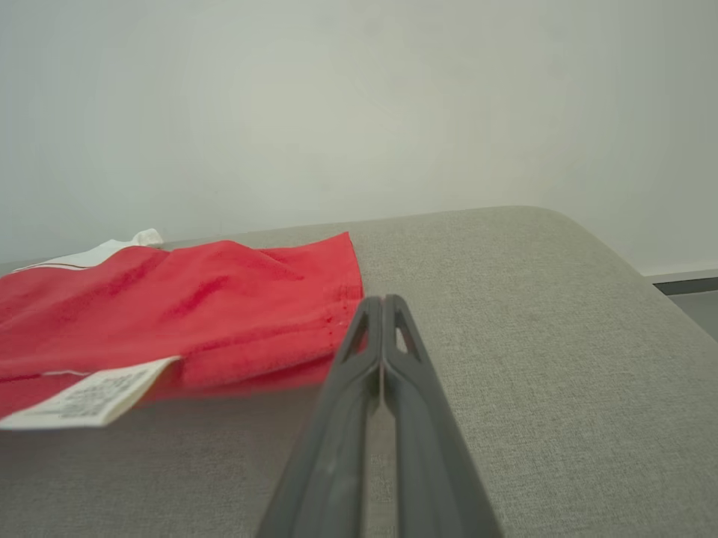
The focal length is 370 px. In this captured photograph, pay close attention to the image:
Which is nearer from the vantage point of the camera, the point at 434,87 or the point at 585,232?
the point at 585,232

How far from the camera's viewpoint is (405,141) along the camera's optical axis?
58.1 cm

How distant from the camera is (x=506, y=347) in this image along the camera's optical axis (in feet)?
0.798

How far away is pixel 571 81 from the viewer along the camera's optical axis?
1.699 feet

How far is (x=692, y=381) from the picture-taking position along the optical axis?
0.207 m

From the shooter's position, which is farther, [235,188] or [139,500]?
[235,188]

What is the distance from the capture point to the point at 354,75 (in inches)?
21.20

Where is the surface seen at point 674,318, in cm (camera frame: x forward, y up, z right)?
(25.7, -3.8, 24.5)

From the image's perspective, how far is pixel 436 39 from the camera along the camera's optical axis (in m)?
0.508

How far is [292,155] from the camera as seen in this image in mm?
603

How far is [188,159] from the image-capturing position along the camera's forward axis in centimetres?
61.6

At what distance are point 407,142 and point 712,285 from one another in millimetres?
724

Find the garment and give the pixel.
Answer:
(140, 313)

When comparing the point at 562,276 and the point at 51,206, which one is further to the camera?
the point at 51,206

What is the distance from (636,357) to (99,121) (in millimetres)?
737

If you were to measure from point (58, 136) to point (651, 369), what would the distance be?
0.807 metres

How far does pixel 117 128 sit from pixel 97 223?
0.603 feet

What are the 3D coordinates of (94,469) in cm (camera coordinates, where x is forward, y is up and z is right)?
(17.9, -9.8, -12.9)

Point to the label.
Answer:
(93, 399)
